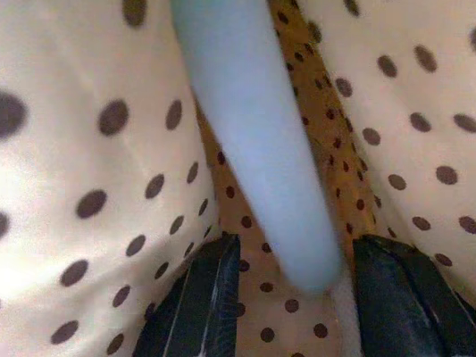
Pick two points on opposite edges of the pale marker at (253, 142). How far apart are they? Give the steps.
Real size ≈ 1.7 cm
Edge pixels: (223, 152), (303, 128)
Size in pixels = √((303 − 223)² + (152 − 128)²) = 84 px
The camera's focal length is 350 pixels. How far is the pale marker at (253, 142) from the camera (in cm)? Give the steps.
Distance from the camera = focal length × real size ÷ size in pixels = 350 × 1.7 ÷ 84 = 7.1 cm
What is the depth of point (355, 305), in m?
0.082
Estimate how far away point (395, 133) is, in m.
0.066
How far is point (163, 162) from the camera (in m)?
0.057
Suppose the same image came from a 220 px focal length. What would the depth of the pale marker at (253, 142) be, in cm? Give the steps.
Distance from the camera = focal length × real size ÷ size in pixels = 220 × 1.7 ÷ 84 = 4.5 cm
